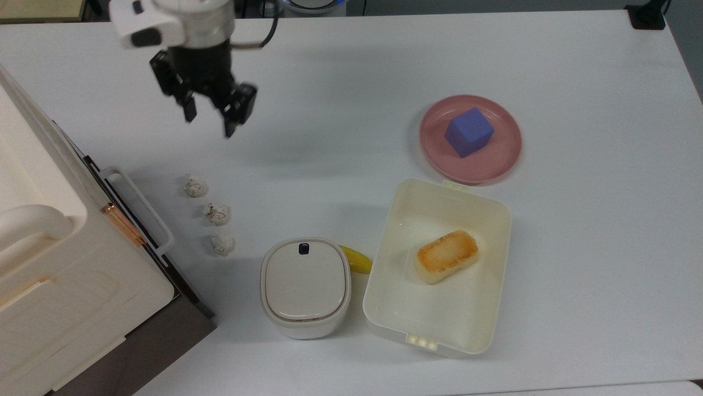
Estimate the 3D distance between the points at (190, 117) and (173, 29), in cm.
20.8
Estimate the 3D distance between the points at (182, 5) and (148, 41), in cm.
5.8
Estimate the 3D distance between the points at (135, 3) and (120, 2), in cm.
1.8
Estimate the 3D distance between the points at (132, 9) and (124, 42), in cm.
3.6
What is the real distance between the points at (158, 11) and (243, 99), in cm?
14.4
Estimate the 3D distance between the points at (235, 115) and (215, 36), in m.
0.13
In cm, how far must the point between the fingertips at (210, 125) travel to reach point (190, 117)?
2.9
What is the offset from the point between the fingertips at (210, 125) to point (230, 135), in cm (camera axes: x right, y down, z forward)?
3.3, 1.6, -1.3
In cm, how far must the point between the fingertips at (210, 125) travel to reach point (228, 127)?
4.1
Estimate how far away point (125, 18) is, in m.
0.50
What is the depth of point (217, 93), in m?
0.63
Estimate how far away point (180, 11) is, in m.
0.49
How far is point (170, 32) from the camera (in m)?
0.51
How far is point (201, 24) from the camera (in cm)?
51.2
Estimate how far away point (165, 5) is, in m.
0.49
